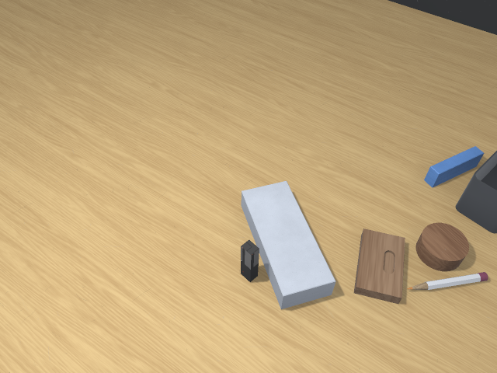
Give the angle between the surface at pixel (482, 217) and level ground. about 90 degrees
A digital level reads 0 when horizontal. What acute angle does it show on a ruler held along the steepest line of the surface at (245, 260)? about 90 degrees
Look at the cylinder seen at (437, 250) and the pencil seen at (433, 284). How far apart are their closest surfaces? about 11 mm
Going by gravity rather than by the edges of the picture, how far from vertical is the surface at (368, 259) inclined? about 90 degrees
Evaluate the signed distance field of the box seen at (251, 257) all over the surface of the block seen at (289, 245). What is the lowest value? about 11 mm
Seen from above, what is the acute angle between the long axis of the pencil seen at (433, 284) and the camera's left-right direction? about 10 degrees
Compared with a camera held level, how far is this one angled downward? about 49 degrees
